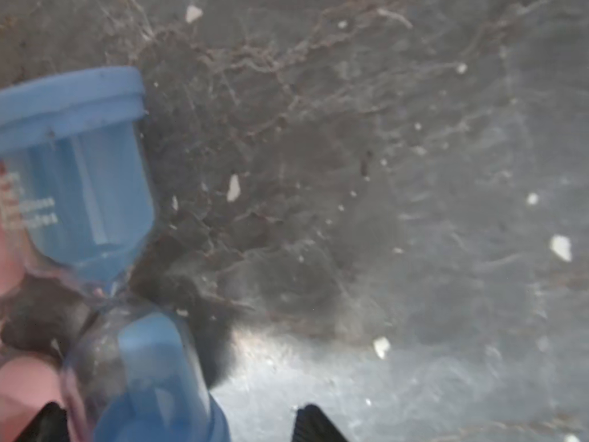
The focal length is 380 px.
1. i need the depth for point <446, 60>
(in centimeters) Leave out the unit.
11
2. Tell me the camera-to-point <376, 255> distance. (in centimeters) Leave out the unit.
12
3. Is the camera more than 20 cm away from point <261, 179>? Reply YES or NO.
NO.
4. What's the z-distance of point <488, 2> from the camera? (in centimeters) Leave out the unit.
10
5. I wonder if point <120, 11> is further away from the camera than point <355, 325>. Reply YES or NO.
NO.
